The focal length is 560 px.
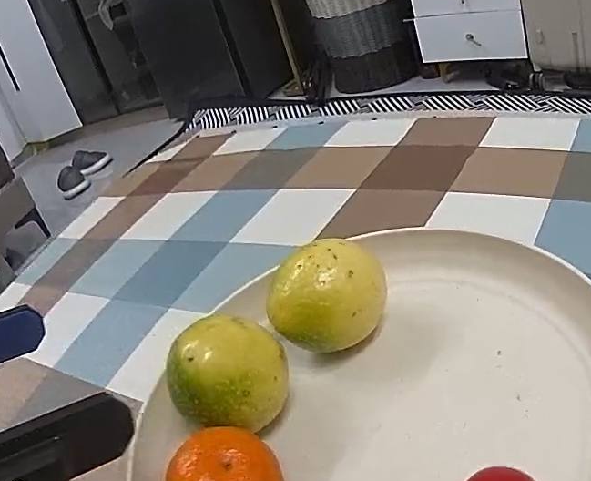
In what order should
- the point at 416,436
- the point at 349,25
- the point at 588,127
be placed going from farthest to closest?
the point at 349,25 > the point at 588,127 > the point at 416,436

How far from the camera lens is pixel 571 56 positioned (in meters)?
1.408

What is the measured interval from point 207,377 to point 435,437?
8.7 cm

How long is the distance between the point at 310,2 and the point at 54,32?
154.8 cm

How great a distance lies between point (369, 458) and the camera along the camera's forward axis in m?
0.194

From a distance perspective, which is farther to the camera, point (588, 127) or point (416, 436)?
point (588, 127)

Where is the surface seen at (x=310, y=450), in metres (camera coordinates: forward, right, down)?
(0.207, 0.004, 0.081)

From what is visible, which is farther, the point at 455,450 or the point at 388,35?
the point at 388,35

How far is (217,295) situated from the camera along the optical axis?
12.88 inches

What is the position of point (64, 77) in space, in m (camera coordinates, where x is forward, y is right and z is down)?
(2.748, -1.265, -0.905)

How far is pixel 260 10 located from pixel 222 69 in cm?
26.8

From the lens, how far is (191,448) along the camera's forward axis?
0.181 meters

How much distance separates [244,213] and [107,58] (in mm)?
2468

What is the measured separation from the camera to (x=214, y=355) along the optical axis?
199mm

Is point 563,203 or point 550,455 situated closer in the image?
point 550,455

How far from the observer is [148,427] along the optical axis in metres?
0.220

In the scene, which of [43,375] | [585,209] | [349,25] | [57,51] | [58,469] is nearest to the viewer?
[58,469]

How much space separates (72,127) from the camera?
9.742 ft

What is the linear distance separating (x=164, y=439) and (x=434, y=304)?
0.134 m

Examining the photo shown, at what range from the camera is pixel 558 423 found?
0.174 metres

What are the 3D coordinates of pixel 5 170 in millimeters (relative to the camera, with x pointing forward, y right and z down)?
(1755, -1018, -285)

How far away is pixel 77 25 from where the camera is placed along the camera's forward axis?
2.456m

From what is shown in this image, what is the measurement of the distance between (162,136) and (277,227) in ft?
6.711
